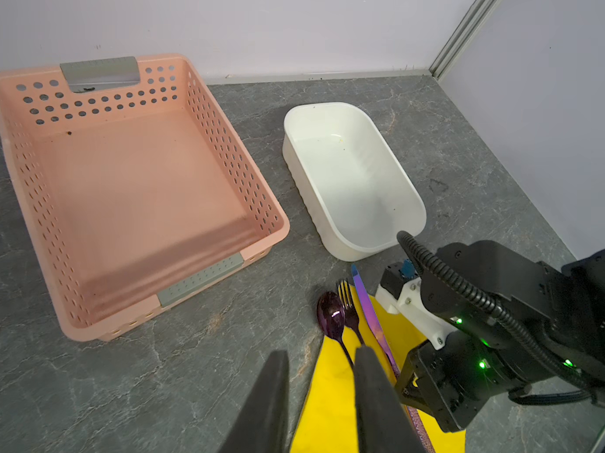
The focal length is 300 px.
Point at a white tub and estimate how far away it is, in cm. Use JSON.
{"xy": [359, 195], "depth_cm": 49.7}
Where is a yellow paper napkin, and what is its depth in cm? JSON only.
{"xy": [326, 422], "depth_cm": 32.0}
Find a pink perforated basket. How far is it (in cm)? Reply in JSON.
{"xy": [152, 209], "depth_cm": 37.4}
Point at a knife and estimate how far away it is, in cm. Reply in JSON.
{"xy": [370, 315], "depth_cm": 39.8}
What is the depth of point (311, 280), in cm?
39.8
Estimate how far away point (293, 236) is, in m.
0.42
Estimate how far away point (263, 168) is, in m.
0.46
